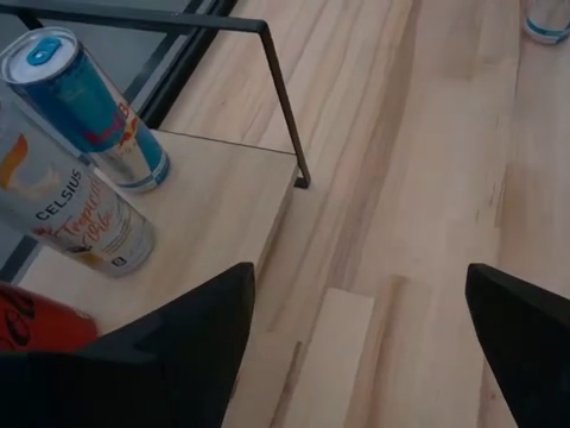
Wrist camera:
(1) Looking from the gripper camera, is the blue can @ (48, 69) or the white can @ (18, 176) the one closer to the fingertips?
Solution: white can
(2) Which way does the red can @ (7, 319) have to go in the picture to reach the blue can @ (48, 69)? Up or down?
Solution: up
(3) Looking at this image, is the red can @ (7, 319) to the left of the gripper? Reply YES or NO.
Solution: YES
